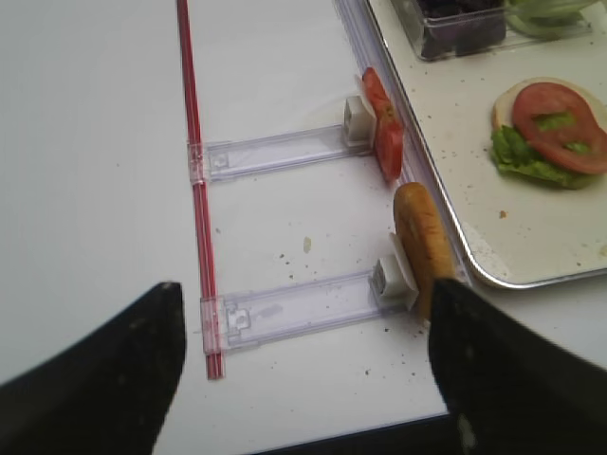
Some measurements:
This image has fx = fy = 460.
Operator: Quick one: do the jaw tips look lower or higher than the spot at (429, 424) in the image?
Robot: higher
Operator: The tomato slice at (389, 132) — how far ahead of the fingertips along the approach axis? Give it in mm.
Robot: 232 mm
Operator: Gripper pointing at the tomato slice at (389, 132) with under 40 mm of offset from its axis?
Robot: no
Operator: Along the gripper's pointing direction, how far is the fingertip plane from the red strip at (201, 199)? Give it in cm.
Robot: 25.0 cm
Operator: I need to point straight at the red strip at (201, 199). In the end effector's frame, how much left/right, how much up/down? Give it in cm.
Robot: 8.2 cm left; 6.3 cm down
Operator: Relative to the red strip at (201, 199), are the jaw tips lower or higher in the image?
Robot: lower
